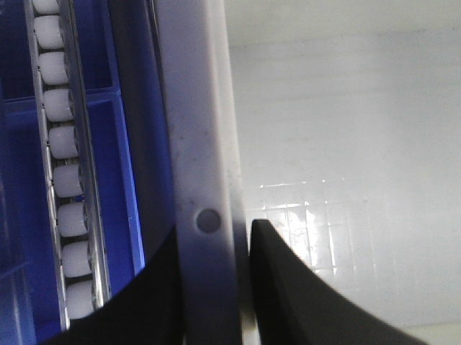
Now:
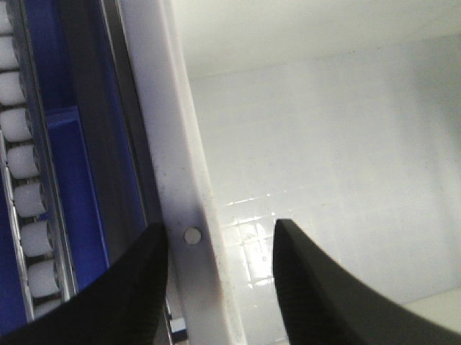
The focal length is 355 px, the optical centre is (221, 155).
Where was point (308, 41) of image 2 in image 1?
[366, 13]
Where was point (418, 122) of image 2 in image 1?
out of view
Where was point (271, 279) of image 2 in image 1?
hidden
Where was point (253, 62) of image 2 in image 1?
[303, 31]
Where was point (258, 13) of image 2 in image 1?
out of view
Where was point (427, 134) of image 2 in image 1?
out of view
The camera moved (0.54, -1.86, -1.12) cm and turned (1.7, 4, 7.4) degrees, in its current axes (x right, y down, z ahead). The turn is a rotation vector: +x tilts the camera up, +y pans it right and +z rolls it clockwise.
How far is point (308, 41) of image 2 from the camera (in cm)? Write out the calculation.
Same point in image 1: (366, 13)
Lens distortion: small
Corrected for the turn = (366, 13) rotated by (-1.7, -4, -7.4) degrees = (318, 13)
Disparity in y = 13 - 41 = -28 px
Pixels from centre = 13 - 155 = -142 px
Depth = (focal length * move down - pixels from centre * move ahead) / disparity = (355 * (-1.86) - (-142) * (-1.12)) / (-28) = (-660.3 - 159.04) / (-28) = -819.34 / (-28) = 29.3 cm
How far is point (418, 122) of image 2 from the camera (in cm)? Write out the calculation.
Same point in image 1: out of view, so can't triangulate
Depth: about 36.1 cm
